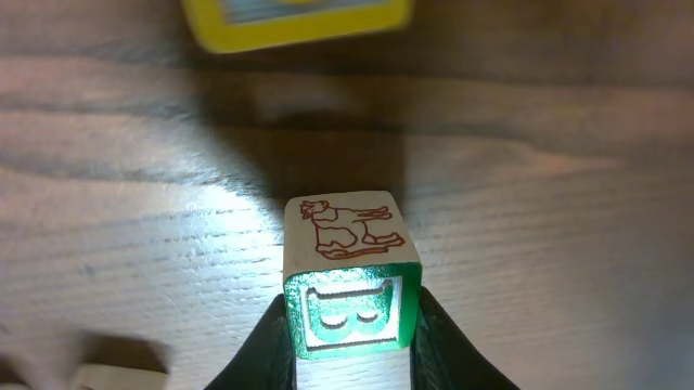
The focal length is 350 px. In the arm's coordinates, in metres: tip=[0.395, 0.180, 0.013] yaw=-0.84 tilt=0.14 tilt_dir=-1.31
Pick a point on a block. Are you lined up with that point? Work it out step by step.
Block: pixel (352, 264)
Going straight down, the gripper lands at: (342, 322)
Gap right in the picture: about 0.001 m
Gap up in the picture: about 0.026 m
Picture right, in the arm's axes = (cos(yaw), sin(yaw)) = (cos(-0.84), sin(-0.84)) = (0.667, -0.745)
Picture up, in the arm's axes = (-sin(yaw), cos(yaw)) = (0.745, 0.667)
Move = gap right * picture right + gap up * picture up = 0.001 * (0.667, -0.745) + 0.026 * (0.745, 0.667) = (0.020, 0.017) m
Goal = tip + move = (0.395, 0.180) + (0.020, 0.017) = (0.415, 0.197) m
Distance to move = sqrt(0.020^2 + 0.017^2) = 0.026 m
Lined up (within 0.02 m)? 0.026 >= 0.02, so no
